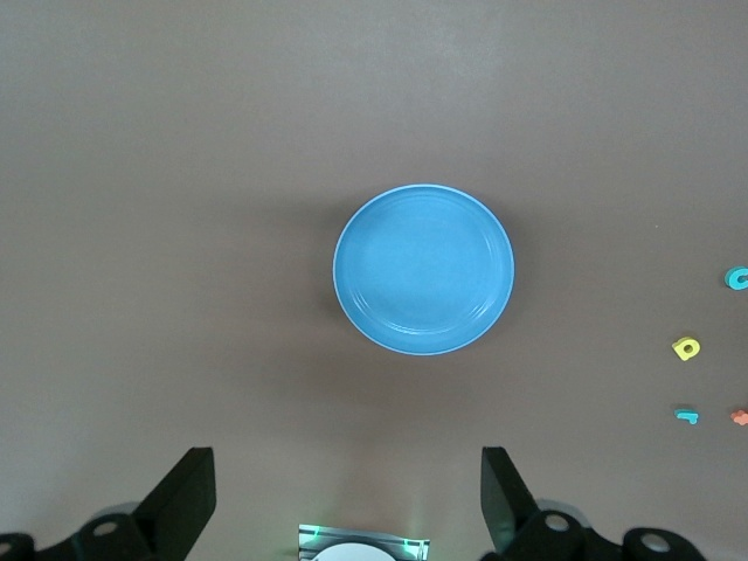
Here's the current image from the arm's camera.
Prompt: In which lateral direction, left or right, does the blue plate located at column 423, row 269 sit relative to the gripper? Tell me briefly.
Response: Confirmed: right.

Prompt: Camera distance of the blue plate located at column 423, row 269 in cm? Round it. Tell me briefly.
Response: About 52 cm from the camera.

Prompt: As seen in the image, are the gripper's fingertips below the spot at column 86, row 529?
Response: No.

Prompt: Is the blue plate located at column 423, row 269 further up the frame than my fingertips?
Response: Yes.

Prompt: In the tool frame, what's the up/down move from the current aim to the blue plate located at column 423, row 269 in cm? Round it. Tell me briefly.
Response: About 5 cm up.

